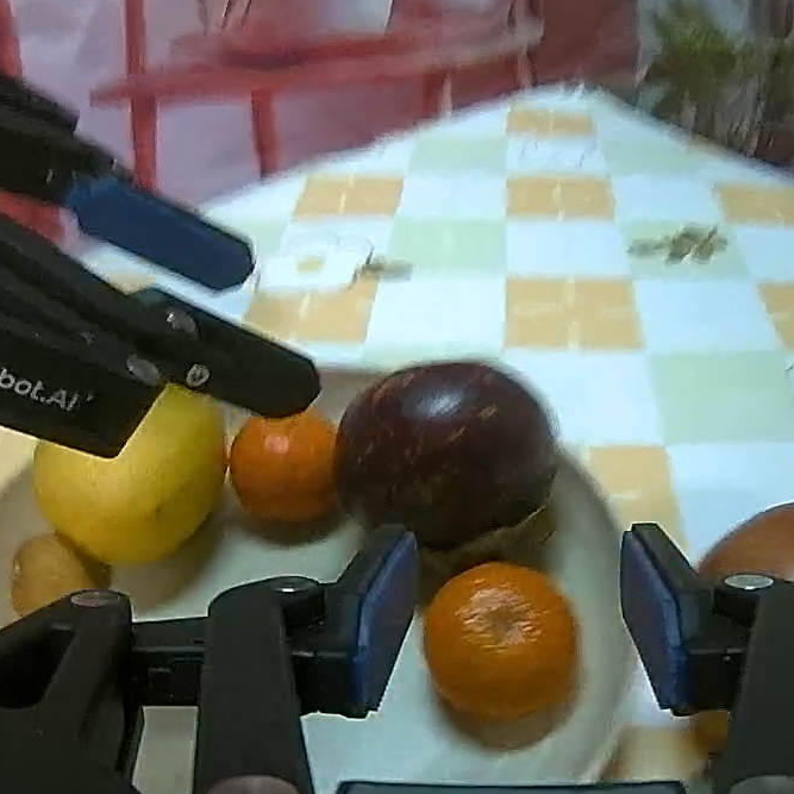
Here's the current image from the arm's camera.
Prompt: Looking at the dark purple fruit at (x=448, y=451), how wide is it?
Response: 2.3 inches

Prompt: Any idea how wide the orange at (x=501, y=629) is?
Response: 1.4 inches

Prompt: Find the depth of the yellow fruit at (x=124, y=510).
Response: 8.5 inches

Prompt: For this image, determine the depth of the dark purple fruit at (x=448, y=451).
Response: 8.4 inches

